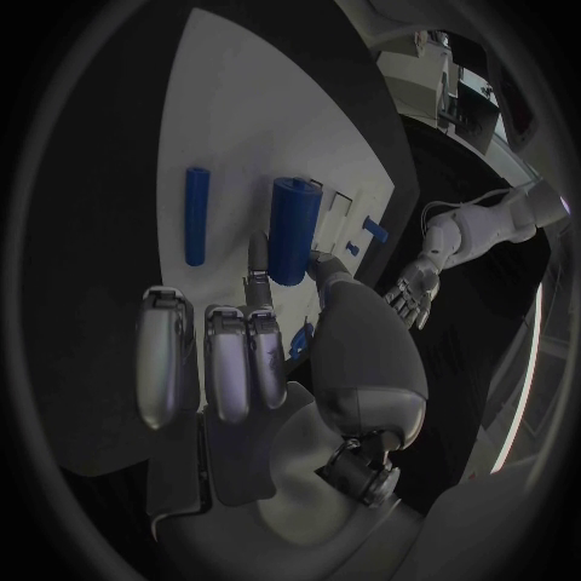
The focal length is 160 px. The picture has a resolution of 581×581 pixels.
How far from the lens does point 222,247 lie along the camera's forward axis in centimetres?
12.8

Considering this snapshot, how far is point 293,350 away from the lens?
35.0 centimetres

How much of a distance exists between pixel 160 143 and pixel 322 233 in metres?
0.16

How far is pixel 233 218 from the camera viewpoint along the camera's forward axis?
12.0cm

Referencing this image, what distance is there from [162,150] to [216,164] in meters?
0.04

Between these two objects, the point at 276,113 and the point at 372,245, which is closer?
the point at 276,113

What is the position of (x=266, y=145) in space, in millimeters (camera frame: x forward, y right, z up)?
(104, -15, 86)

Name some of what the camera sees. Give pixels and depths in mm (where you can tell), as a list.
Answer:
- slim blue rod (196, 216): 86 mm
- stubby blue cylinder (292, 229)

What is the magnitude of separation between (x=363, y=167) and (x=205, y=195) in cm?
20.6

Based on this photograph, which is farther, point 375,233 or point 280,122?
point 375,233

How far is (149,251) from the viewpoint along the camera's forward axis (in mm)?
89

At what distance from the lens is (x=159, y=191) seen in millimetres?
75

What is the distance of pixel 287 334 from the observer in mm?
295

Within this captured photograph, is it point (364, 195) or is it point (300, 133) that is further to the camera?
point (364, 195)

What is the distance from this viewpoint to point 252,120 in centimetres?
8.7

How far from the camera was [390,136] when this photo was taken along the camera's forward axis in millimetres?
189

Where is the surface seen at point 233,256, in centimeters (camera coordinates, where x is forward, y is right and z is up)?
(14.0, -4.8, 2.4)

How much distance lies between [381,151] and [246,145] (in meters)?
0.22
